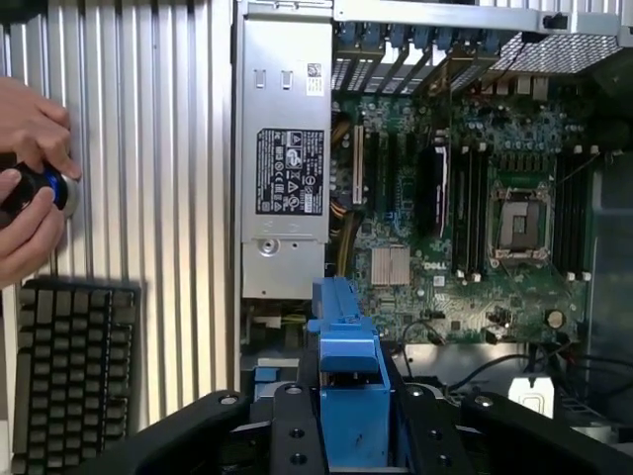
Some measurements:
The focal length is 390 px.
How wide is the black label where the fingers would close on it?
Around 4.9cm
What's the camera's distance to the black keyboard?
Around 42.4cm
